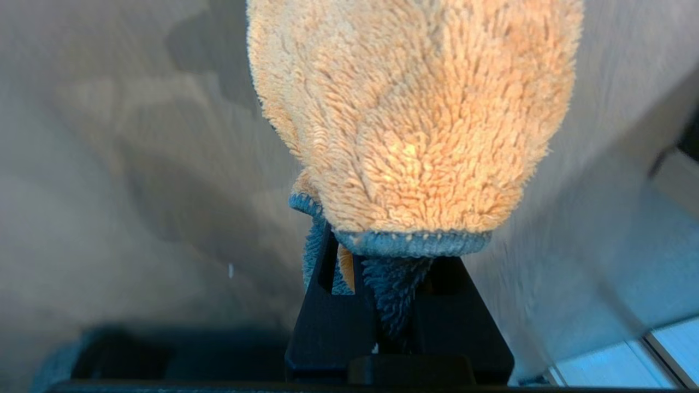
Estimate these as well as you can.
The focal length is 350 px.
Q1. depth of the point at (645, 78) relative to the point at (69, 100), how much more
Round it.
A1. 4 in.

Q2. Which is the more faraway one, the point at (655, 339) or the point at (639, 275)?
A2. The point at (655, 339).

Q3. How far into the scene is the point at (131, 207), counting from the camera? Round it.
A3. 13 in.

Q4. How far is the point at (592, 186) from where the picture was taken? Round it.
A4. 19 in.

Q5. The point at (688, 303) — depth? Round it.
A5. 34 in.

